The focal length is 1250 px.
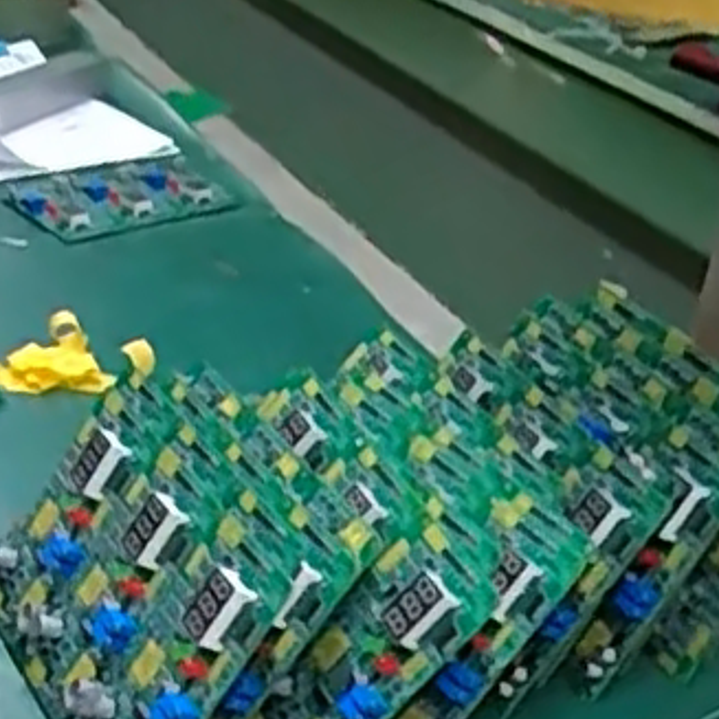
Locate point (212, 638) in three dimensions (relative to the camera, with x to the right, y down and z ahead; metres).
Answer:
(-0.048, 0.090, 0.394)

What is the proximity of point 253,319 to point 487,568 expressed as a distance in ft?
1.282

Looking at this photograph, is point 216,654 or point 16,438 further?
point 16,438

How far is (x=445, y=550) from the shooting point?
16.98 inches

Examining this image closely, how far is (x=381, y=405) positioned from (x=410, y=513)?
0.274 ft

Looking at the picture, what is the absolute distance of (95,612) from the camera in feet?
1.444

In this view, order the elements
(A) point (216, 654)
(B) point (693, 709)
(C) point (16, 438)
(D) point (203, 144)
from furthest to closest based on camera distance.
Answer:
(D) point (203, 144) > (C) point (16, 438) > (B) point (693, 709) > (A) point (216, 654)

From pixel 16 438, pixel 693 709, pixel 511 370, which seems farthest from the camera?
pixel 16 438

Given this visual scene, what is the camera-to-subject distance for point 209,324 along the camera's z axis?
2.595ft

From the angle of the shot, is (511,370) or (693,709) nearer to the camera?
(693,709)

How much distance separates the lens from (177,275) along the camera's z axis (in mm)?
813

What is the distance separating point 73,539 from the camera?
46.9cm

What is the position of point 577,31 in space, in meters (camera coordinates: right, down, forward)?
(0.227, -0.340, 1.411)

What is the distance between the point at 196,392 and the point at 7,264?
0.340 meters

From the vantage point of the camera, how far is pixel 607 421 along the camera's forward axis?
1.670ft

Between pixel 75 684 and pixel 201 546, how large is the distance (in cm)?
7.1

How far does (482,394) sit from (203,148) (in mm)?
540

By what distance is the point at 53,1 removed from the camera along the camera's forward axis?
1.260m

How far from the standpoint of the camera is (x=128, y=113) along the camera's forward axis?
41.04 inches

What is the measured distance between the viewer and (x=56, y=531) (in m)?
0.477

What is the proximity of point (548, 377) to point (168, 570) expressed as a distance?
0.638 ft

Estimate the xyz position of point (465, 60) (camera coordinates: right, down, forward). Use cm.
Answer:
(12.3, -35.2, 158.0)
